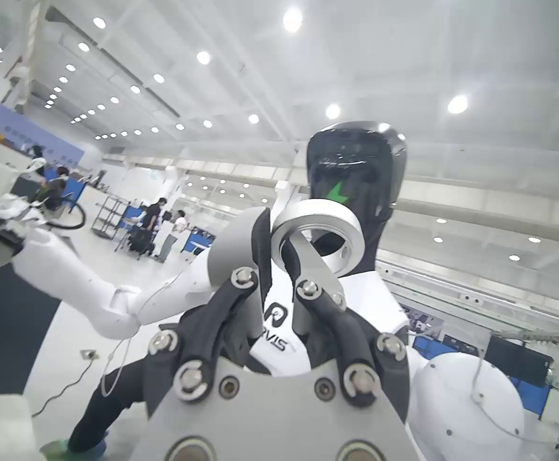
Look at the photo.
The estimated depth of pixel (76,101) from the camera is 6.80 m.
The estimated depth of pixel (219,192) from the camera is 7.86 m.
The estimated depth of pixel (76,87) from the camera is 6.34 m.
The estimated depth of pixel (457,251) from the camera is 5.68 m.
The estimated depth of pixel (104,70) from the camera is 5.45 m.
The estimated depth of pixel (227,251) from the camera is 0.09 m.
